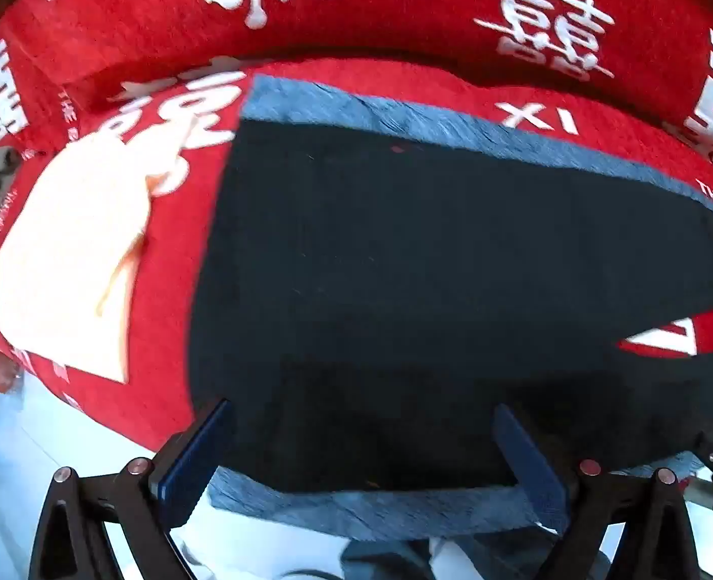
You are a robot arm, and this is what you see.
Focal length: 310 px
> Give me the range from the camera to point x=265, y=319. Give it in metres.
0.202 m
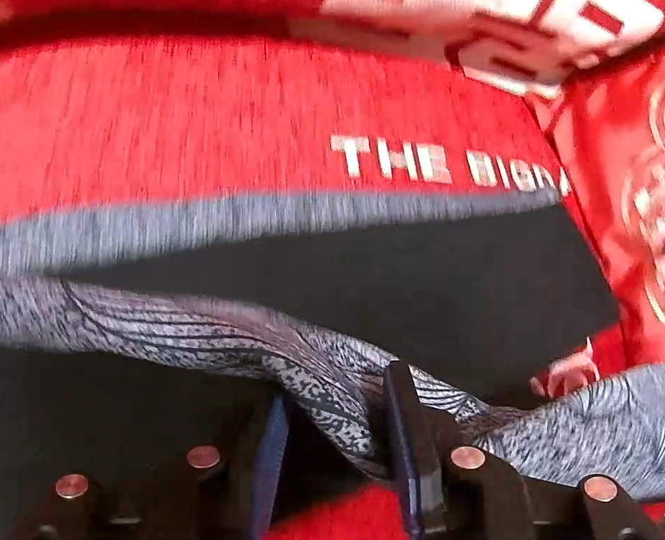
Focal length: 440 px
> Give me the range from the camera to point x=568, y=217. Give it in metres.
0.354 m
